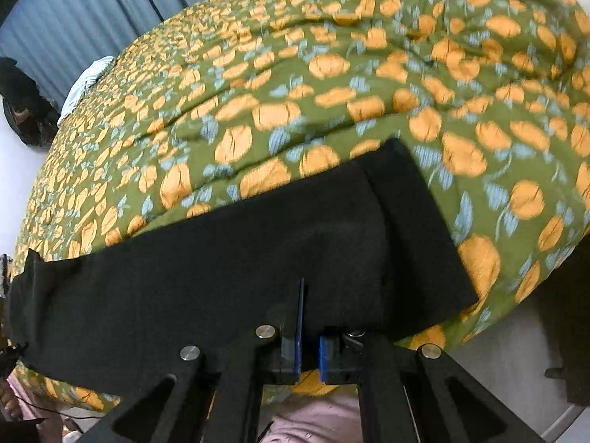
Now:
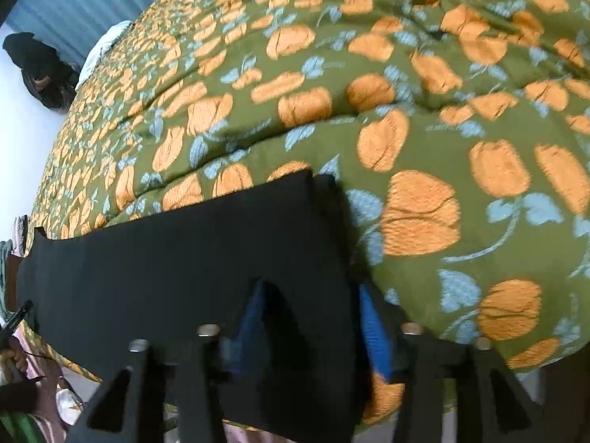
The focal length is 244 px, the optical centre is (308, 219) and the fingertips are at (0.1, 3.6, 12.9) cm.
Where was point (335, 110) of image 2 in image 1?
[386, 111]
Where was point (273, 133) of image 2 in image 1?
[345, 125]
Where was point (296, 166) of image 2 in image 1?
[371, 144]
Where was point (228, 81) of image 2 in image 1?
[278, 94]
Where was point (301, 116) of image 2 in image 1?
[366, 114]
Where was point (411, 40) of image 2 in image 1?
[416, 67]
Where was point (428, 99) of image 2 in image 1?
[437, 105]
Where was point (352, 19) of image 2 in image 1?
[372, 52]
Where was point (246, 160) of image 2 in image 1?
[327, 143]
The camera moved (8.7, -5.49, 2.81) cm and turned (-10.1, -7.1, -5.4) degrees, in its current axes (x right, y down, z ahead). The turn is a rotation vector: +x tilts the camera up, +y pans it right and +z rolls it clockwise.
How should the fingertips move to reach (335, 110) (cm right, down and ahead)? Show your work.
In image 1: (386, 111)
Lens distortion: too large to triangulate
Depth ~ 13.9 cm
Right of the camera ~ 1.7 cm
Down from the camera ~ -6.7 cm
Offset = (right, down, depth) - fingertips = (1.7, -6.7, 13.9) - (0.1, 3.6, 12.9) = (1.6, -10.3, 1.0) cm
If I closed now, would that point be between the fingertips? no
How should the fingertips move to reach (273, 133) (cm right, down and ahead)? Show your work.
In image 1: (345, 125)
Lens distortion: small
Without the rotation = (345, 125) rotated by (10.1, 7.1, 5.4) degrees = (394, 74)
Shift in x = 394 - 273 = 121 px
Pixels from centre = 394 - 308 = 86 px
Depth = (focal length * move right - pixels from centre * move ahead) / shift = (244 * 8.7 - 86 * 2.81) / 121 = (2122.8 - 241.66) / 121 = 1881.14 / 121 = 15.5 cm
Right of the camera ~ -2.3 cm
Down from the camera ~ -5.8 cm
Offset = (right, down, depth) - fingertips = (-2.3, -5.8, 15.5) - (0.1, 3.6, 12.9) = (-2.4, -9.4, 2.6) cm
If I closed now, would that point be between the fingertips? no
